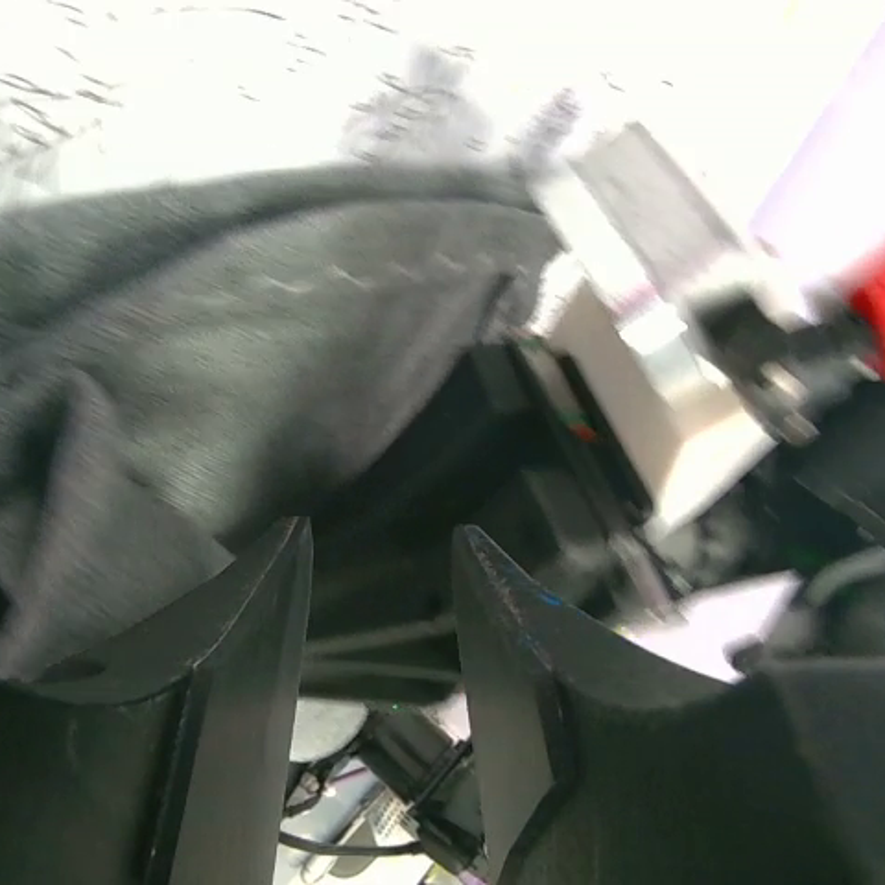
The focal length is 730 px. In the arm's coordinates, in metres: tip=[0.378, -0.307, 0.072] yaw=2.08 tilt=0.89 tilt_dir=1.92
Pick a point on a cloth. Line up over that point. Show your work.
Cloth: at (115, 382)
Going straight down, the gripper lands at: (213, 412)
Gap right in the image ≈ -0.018 m
Gap up in the image ≈ 0.028 m
Image right, in the arm's axes = (cos(yaw), sin(yaw)) = (cos(2.08), sin(2.08)) = (-0.487, 0.873)
Image up, in the arm's axes = (-sin(yaw), cos(yaw)) = (-0.873, -0.487)
Move = gap right × image right + gap up × image up = -0.018 × (-0.487, 0.873) + 0.028 × (-0.873, -0.487) = (-0.016, -0.029) m
New position = tip + move = (0.378, -0.307) + (-0.016, -0.029) = (0.362, -0.336) m
Length of the move = √((-0.016)² + (-0.029)²) = 0.033 m
Lined up before moving (within 0.02 m)? 0.033 ≥ 0.02, so no
